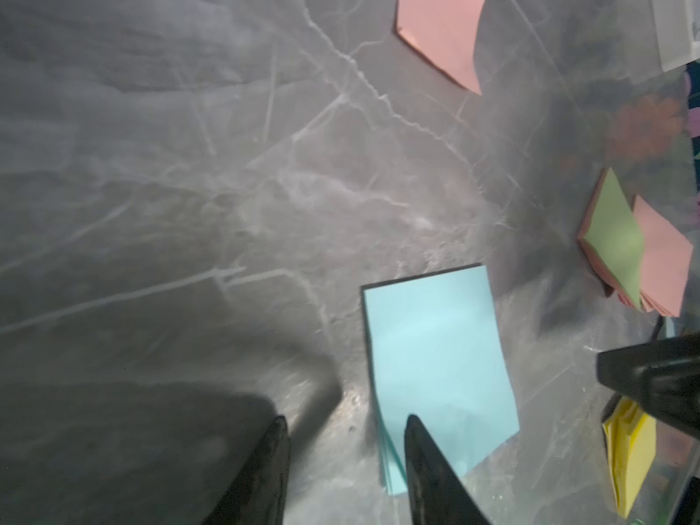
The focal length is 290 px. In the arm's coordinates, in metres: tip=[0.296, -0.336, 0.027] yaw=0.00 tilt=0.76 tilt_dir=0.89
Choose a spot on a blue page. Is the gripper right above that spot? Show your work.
Blue page: at (439, 363)
Where the gripper would land: (332, 416)
Gap right in the picture ≈ 0.053 m
Gap up in the picture ≈ 0.011 m
Picture right, in the arm's axes = (cos(yaw), sin(yaw)) = (cos(0.00), sin(0.00)) = (1.000, 0.000)
Picture up, in the arm's axes = (-sin(yaw), cos(yaw)) = (0.000, 1.000)
Move = gap right × picture right + gap up × picture up = 0.053 × (1.000, 0.000) + 0.011 × (0.000, 1.000) = (0.053, 0.011) m
Target = tip + move = (0.296, -0.336) + (0.053, 0.011) = (0.349, -0.325) m
Length of the move = √(0.053² + 0.011²) = 0.054 m
Lined up (within 0.02 m)? 0.054 ≥ 0.02, so no
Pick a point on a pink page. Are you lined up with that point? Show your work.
Pink page: at (666, 259)
Where the gripper would land: (332, 416)
Gap right in the picture ≈ 0.343 m
Gap up in the picture ≈ 0.070 m
Picture right, in the arm's axes = (cos(yaw), sin(yaw)) = (cos(0.00), sin(0.00)) = (1.000, 0.000)
Picture up, in the arm's axes = (-sin(yaw), cos(yaw)) = (0.000, 1.000)
Move = gap right × picture right + gap up × picture up = 0.343 × (1.000, 0.000) + 0.070 × (0.000, 1.000) = (0.343, 0.070) m
Target = tip + move = (0.296, -0.336) + (0.343, 0.070) = (0.639, -0.266) m
Length of the move = √(0.343² + 0.070²) = 0.350 m
Lined up (within 0.02 m)? 0.350 ≥ 0.02, so no
